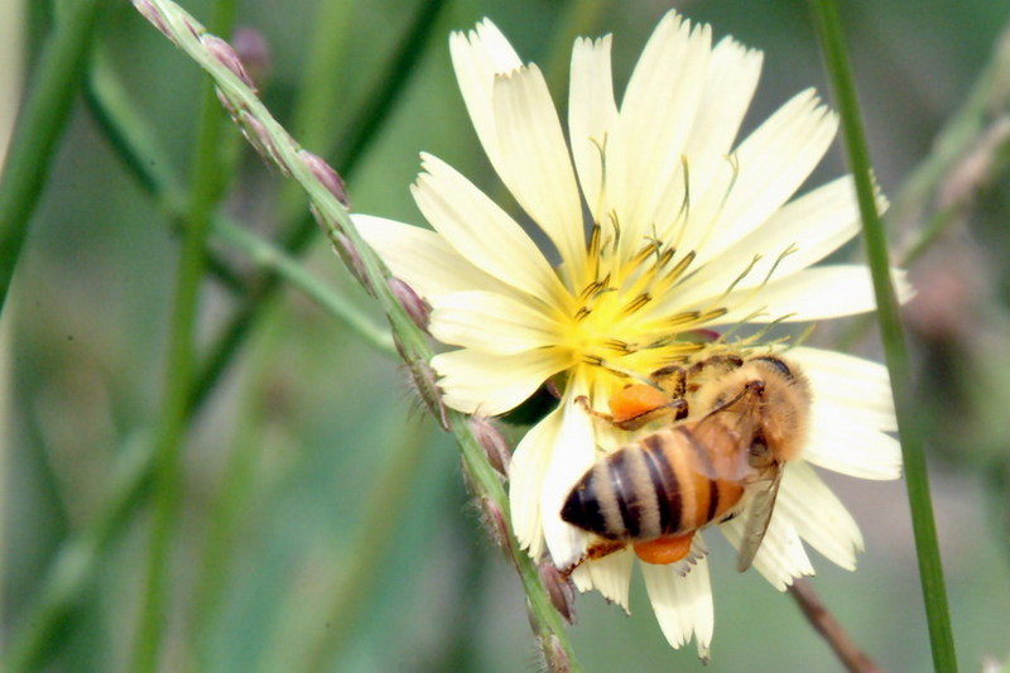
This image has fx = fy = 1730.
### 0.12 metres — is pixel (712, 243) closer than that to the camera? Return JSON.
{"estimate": true}

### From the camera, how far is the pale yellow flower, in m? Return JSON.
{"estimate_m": 0.070}

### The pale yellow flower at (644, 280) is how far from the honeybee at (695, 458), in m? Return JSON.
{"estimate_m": 0.010}

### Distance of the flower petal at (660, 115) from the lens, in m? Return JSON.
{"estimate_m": 0.067}

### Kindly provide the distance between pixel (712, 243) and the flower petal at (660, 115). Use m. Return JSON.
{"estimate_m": 0.006}

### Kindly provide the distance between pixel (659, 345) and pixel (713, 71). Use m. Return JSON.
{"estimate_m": 0.011}

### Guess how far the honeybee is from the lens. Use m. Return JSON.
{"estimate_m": 0.064}

